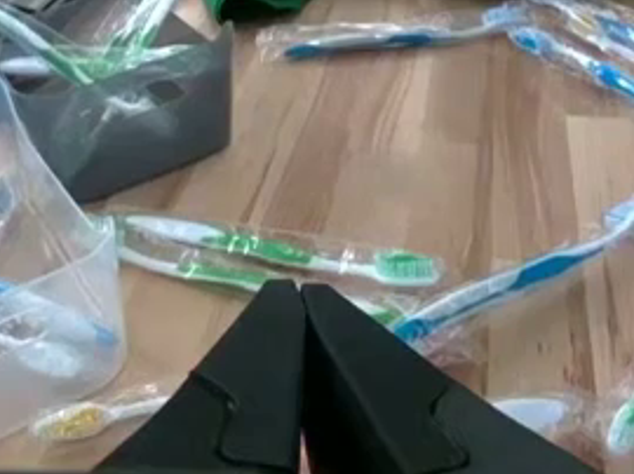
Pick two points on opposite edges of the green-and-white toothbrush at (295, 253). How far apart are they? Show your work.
Physical size ≈ 16.5 cm
Opposite edges: (140, 232), (440, 274)
Apparent size = √((440 - 140)² + (274 - 232)²) = 303 px
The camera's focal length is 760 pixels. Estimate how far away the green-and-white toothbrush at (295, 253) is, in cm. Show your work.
Depth = focal length × physical size / apparent size = 760 × 16.5 / 303 = 41.4 cm
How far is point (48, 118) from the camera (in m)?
0.431
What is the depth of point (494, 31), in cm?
57.7
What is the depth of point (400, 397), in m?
0.071
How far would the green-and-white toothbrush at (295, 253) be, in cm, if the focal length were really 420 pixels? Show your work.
Depth = focal length × physical size / apparent size = 420 × 16.5 / 303 = 22.9 cm
